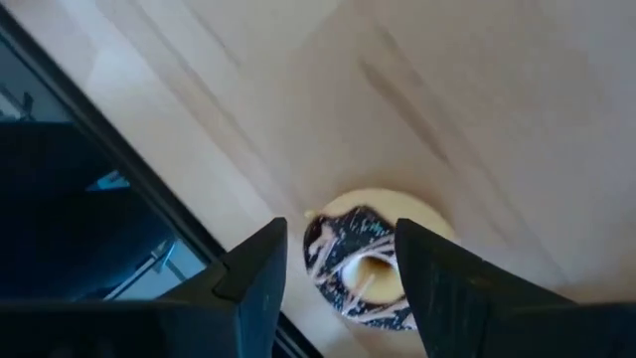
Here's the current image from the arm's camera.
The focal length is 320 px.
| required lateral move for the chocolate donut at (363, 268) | right |
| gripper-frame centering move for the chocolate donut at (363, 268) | right: 1.4 cm, down: 4.8 cm |
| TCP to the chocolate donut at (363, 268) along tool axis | 4.7 cm |
